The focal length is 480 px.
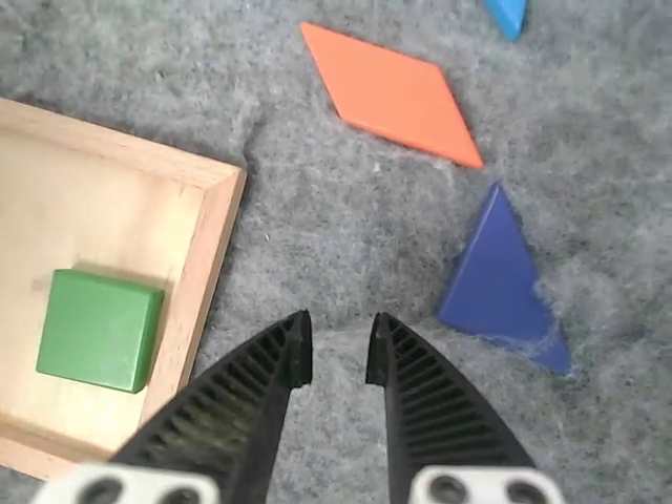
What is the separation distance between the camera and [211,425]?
83 mm

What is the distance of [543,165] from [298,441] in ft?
0.404

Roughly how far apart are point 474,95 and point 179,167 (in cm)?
10.0

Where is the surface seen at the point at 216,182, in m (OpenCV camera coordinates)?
(-0.038, -0.021, 0.158)

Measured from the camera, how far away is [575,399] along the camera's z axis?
0.505 ft

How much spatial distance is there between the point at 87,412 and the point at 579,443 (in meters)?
0.167

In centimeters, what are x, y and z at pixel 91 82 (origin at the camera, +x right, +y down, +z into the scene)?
(-8.6, -5.9, 17.1)

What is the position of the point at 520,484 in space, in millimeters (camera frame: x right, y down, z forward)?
(29, 37, 74)

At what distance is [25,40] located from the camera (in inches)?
6.86

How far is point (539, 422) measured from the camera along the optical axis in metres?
0.155

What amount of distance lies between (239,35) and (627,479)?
19.5 centimetres

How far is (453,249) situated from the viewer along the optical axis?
0.158m

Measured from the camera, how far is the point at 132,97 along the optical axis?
0.557 ft

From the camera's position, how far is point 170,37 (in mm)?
168

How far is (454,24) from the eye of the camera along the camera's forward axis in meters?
0.157

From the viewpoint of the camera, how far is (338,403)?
16.3 centimetres

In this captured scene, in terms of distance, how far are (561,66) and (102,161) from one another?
15.8 centimetres

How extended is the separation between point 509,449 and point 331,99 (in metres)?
0.120
